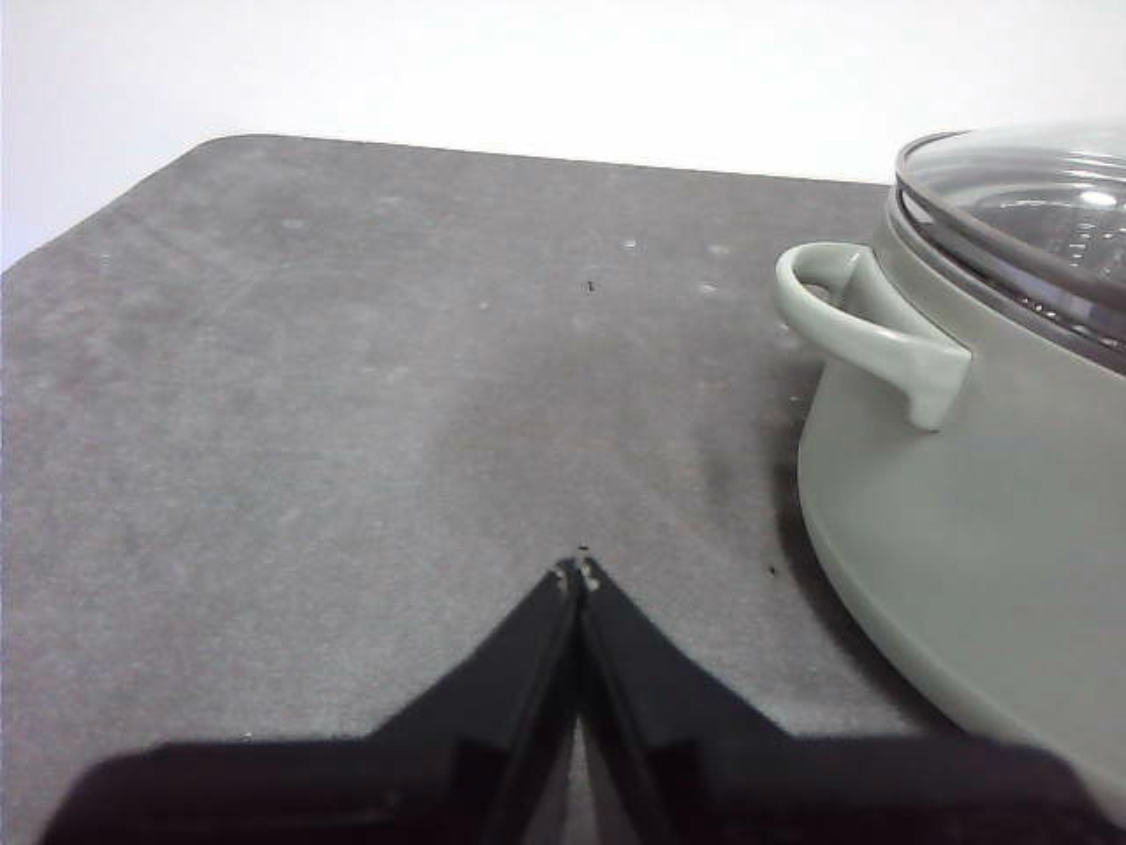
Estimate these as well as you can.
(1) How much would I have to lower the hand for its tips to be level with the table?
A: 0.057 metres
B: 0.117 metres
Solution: B
